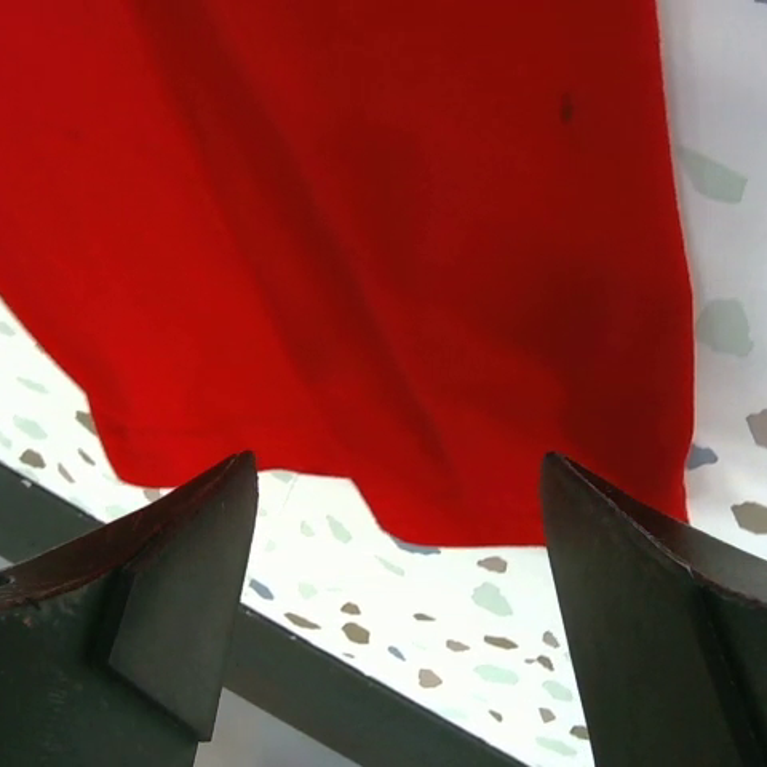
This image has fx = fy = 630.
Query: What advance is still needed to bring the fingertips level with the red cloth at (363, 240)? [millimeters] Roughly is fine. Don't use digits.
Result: forty-two millimetres
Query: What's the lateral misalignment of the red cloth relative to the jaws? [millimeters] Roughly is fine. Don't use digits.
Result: left eight millimetres
